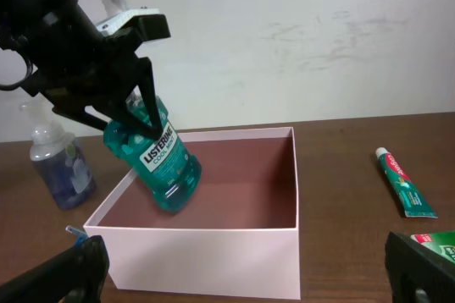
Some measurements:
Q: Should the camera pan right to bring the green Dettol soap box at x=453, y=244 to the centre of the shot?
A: yes
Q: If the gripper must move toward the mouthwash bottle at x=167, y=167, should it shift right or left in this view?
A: left
